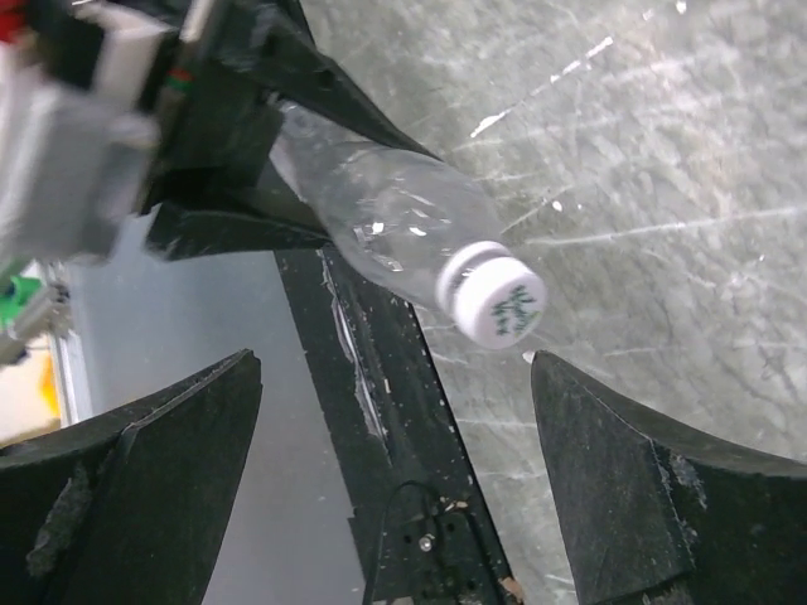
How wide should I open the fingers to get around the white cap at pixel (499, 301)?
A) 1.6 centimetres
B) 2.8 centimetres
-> B)
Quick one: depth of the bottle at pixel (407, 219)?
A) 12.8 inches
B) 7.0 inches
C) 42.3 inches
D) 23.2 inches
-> B)
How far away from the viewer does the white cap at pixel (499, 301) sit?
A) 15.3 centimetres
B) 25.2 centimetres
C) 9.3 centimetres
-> A)
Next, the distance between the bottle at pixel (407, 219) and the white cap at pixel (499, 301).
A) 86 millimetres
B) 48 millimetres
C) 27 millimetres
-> B)
